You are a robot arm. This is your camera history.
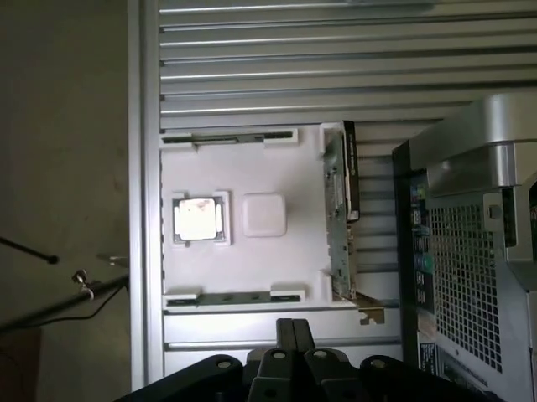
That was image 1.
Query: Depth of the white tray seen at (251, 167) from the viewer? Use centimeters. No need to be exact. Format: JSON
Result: {"estimate_cm": 36}
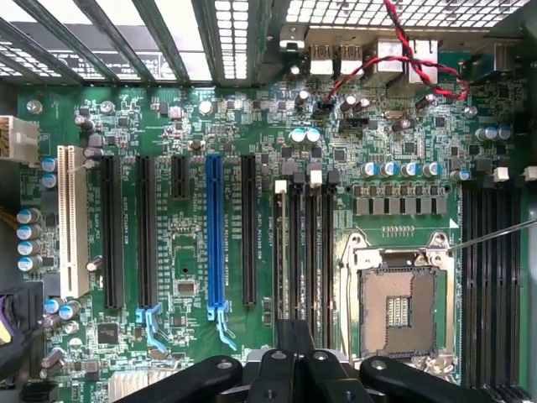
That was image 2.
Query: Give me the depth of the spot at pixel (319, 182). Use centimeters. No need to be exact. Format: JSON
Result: {"estimate_cm": 19}
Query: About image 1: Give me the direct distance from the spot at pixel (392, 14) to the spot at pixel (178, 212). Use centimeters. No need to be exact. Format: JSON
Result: {"estimate_cm": 33}
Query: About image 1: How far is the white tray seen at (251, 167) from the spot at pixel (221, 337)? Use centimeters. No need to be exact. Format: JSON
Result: {"estimate_cm": 19}
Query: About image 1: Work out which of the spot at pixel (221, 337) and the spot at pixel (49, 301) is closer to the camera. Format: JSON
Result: {"estimate": "spot at pixel (221, 337)"}
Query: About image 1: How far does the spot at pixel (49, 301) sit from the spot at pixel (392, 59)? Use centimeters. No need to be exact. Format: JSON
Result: {"estimate_cm": 140}
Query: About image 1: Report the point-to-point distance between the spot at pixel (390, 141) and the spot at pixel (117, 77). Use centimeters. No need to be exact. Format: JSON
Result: {"estimate_cm": 123}
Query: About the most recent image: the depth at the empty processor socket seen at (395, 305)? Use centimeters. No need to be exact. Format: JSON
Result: {"estimate_cm": 21}
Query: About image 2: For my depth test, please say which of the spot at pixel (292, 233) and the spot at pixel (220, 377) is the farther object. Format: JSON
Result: {"estimate": "spot at pixel (292, 233)"}
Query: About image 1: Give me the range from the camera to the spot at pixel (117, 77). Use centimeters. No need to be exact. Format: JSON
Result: {"estimate_cm": 127}
